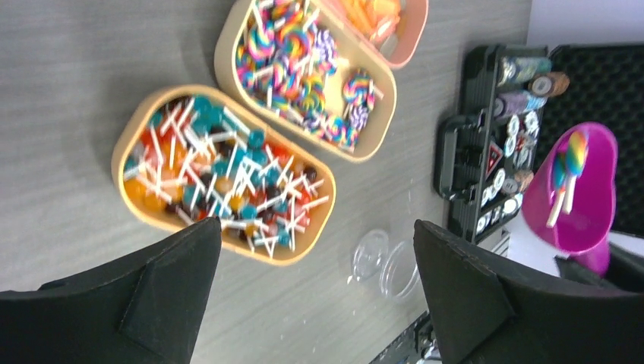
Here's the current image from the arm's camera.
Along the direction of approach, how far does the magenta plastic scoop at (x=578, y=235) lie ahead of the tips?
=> 1.7 inches
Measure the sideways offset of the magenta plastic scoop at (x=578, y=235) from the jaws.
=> right 7.6 inches
